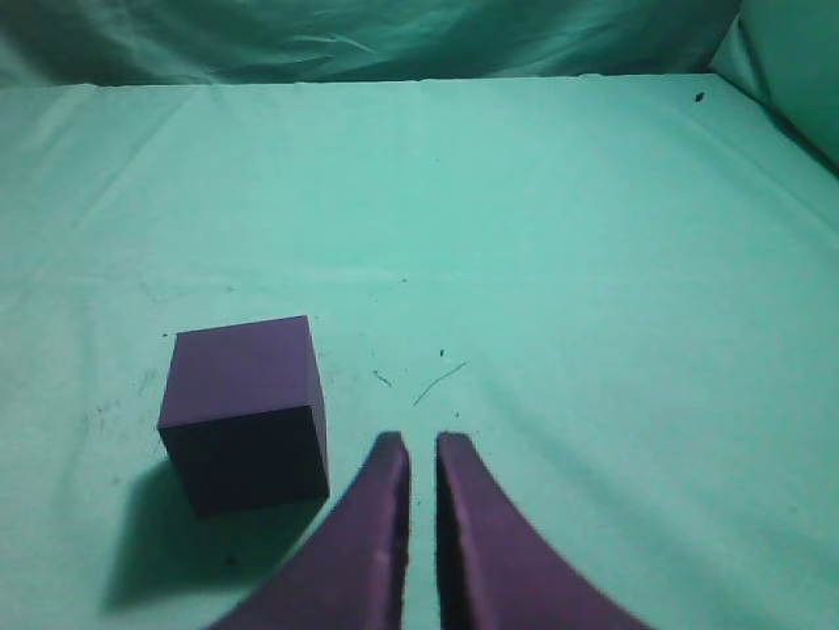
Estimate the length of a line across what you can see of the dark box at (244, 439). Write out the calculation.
Actual size ~ 7.5 cm
Edges: (226, 327), (255, 507)
Size in the image = sqrt((255 - 226)**2 + (507 - 327)**2) = 182 px
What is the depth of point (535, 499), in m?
0.264
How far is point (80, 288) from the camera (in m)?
0.400
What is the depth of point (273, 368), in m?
0.254
